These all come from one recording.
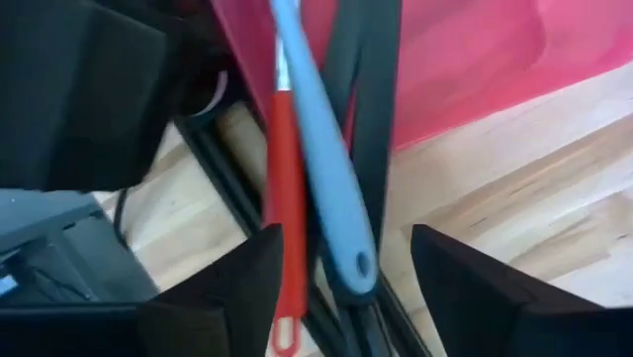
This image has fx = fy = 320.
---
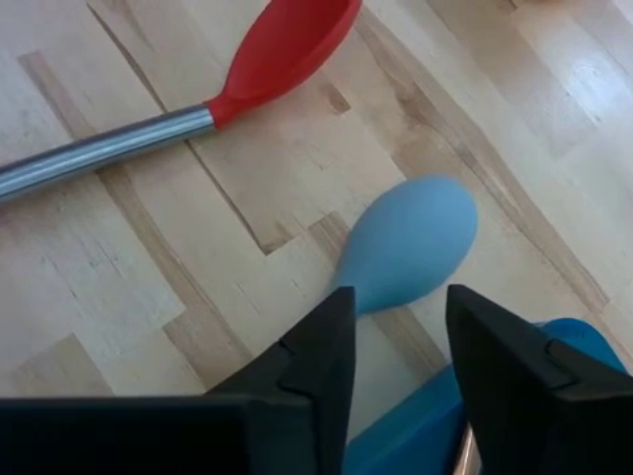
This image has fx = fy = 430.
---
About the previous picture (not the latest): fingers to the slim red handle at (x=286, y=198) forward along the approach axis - 2.0 inches
